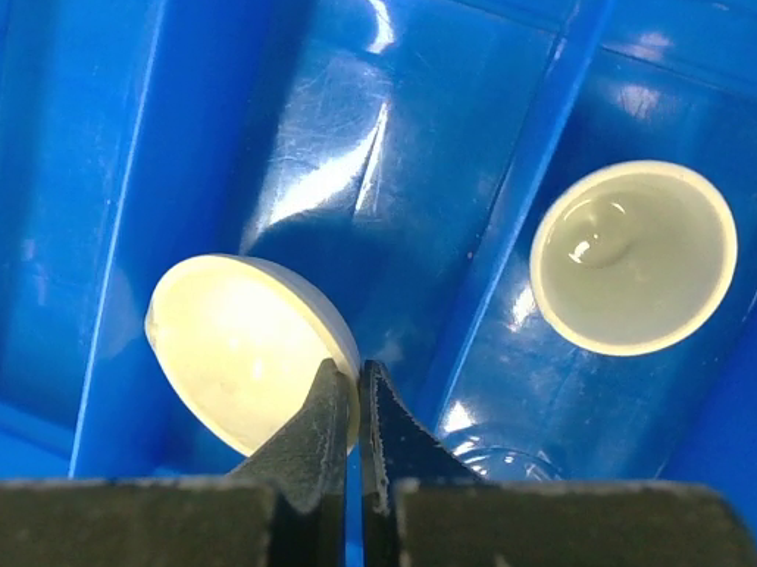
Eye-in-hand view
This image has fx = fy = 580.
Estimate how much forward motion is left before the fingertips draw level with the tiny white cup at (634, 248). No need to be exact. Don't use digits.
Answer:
three centimetres
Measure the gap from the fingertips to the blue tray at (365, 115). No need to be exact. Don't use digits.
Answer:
eight centimetres
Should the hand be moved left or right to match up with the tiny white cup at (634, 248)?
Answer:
right
